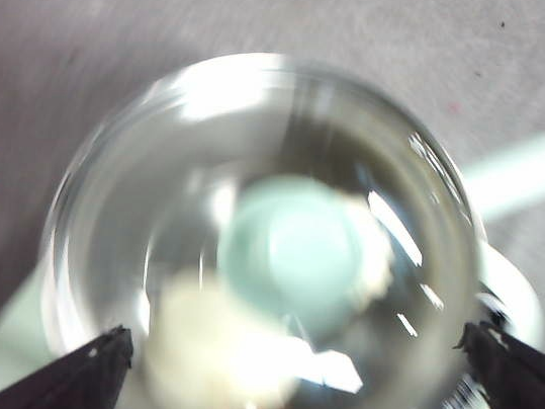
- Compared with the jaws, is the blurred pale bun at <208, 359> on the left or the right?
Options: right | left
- left
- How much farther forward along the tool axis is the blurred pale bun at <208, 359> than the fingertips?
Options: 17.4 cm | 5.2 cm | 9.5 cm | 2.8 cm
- 5.2 cm
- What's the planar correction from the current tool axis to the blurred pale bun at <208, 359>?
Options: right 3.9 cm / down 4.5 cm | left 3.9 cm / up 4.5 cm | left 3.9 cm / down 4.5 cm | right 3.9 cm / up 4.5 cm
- left 3.9 cm / down 4.5 cm
